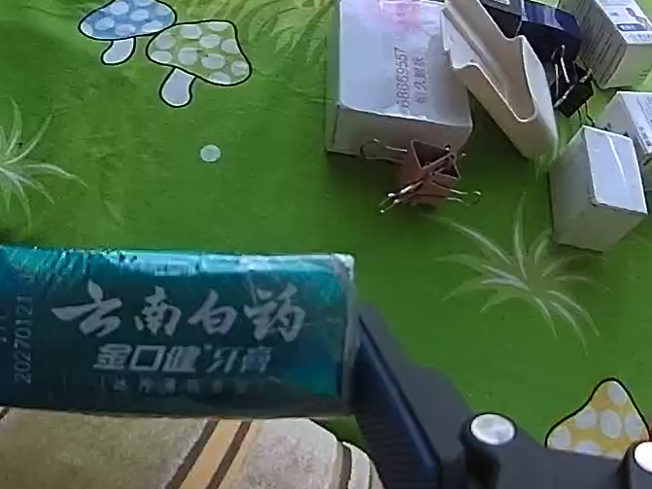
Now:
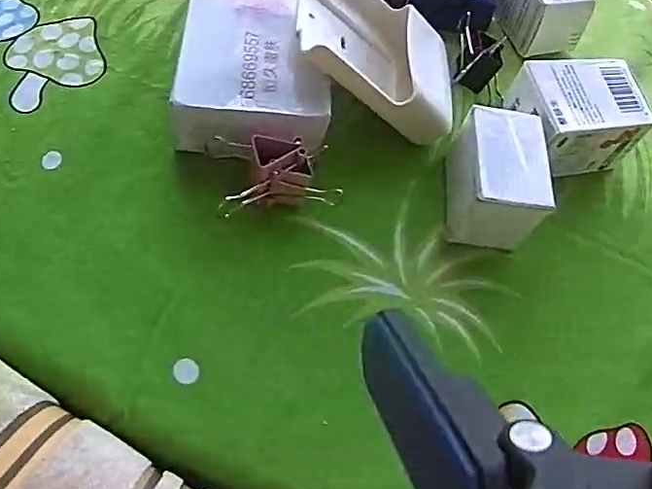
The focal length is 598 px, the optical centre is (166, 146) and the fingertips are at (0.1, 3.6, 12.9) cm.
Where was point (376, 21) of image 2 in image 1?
[493, 48]
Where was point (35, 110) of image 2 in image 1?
[186, 104]
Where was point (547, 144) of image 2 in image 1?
[638, 162]
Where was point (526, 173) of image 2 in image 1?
[625, 185]
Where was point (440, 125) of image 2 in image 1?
[550, 142]
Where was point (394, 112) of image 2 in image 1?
[517, 128]
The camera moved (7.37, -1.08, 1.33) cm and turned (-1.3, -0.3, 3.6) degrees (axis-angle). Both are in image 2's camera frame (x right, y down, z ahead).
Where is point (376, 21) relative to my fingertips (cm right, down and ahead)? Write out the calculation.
Same point in image 1: (493, 48)
Lens distortion: too large to triangulate
Estimated depth ≈ 27.1 cm
Right of the camera ≈ 10.1 cm
Down from the camera ≈ -6.0 cm
From the fingertips = (right, down, depth) - fingertips = (10.1, -6.0, 27.1) - (0.1, 3.6, 12.9) = (10.0, -9.6, 14.2) cm
Between the fingers? no
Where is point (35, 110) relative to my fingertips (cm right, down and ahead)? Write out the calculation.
Same point in image 1: (186, 104)
Lens distortion: small
Corrected for the turn = (186, 104) rotated by (1.3, 0.3, -3.6) degrees = (186, 89)
Shift in x = 186 - 35 = 151 px
Pixels from centre = 186 - 166 = 20 px
Depth = (focal length · move right - pixels from centre · move ahead) / shift = (598 · 7.37 - 20 · 1.33) / 151 = (4407.26 - 26.6) / 151 = 4380.66 / 151 = 29.0 cm
Right of the camera ≈ -6.5 cm
Down from the camera ≈ -1.8 cm
From the fingertips = (right, down, depth) - fingertips = (-6.5, -1.8, 29.0) - (0.1, 3.6, 12.9) = (-6.6, -5.4, 16.1) cm
Between the fingers? no
